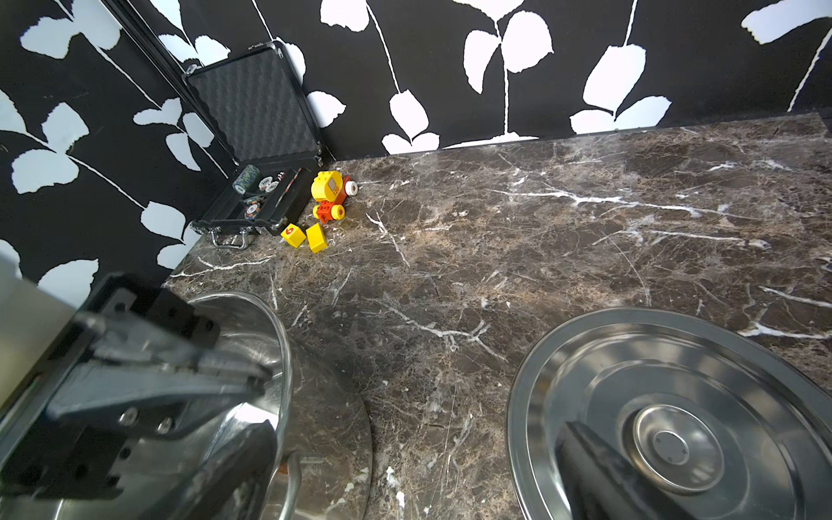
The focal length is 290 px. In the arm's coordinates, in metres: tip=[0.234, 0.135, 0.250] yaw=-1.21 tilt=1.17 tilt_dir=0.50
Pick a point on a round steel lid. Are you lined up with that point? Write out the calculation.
Round steel lid: pixel (712, 416)
Where the gripper would land, going straight down: (492, 491)
Offset right in the image ≈ 0.189 m
Offset up in the image ≈ 0.045 m
Image right, in the arm's axes = (cos(yaw), sin(yaw)) = (cos(-1.21), sin(-1.21)) = (0.353, -0.936)
Image up, in the arm's axes = (-sin(yaw), cos(yaw)) = (0.936, 0.353)
Move = offset right · image right + offset up · image up = 0.189 · (0.353, -0.936) + 0.045 · (0.936, 0.353) = (0.109, -0.161) m
New position = tip + move = (0.234, 0.135) + (0.109, -0.161) = (0.343, -0.026) m
Length of the move = √(0.109² + (-0.161)²) = 0.194 m
Lined up (within 0.02 m)? 0.194 ≥ 0.02, so no
